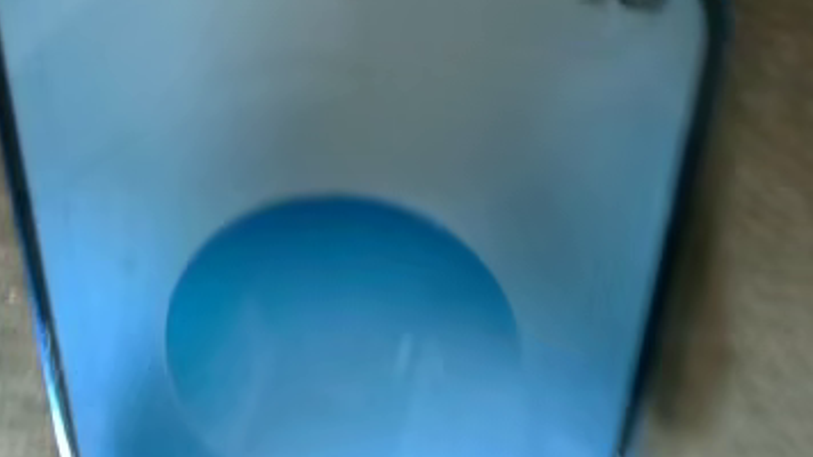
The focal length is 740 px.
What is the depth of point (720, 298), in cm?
9.8
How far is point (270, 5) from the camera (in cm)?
7.8
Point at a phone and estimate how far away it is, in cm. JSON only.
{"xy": [355, 113], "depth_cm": 8.3}
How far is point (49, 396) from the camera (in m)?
0.10
